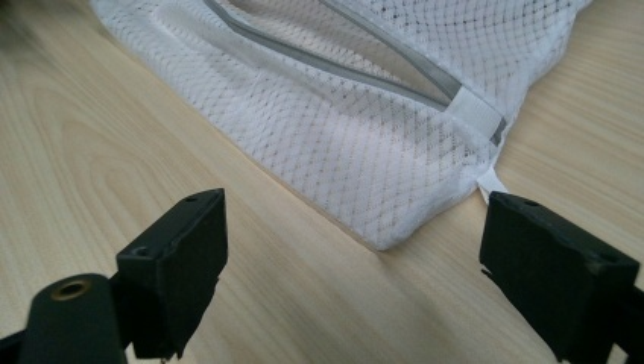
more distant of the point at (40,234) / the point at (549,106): the point at (549,106)
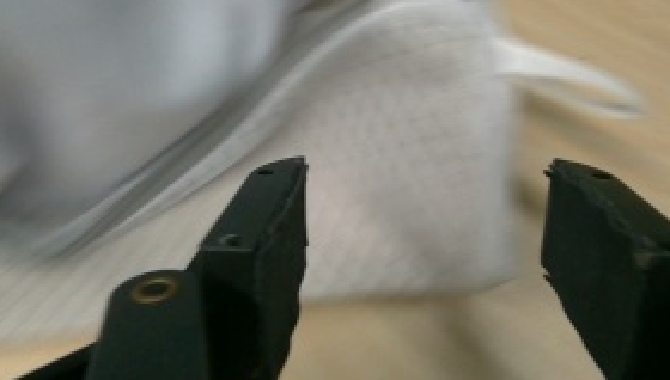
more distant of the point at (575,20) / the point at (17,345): the point at (575,20)
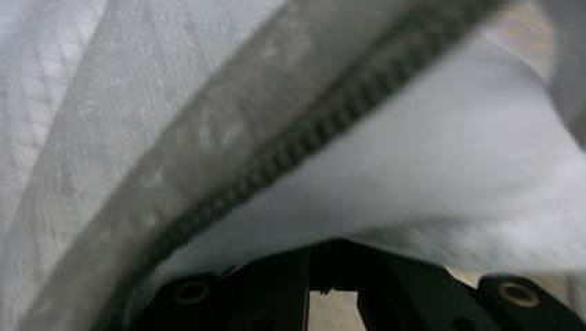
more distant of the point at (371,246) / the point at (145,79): the point at (145,79)
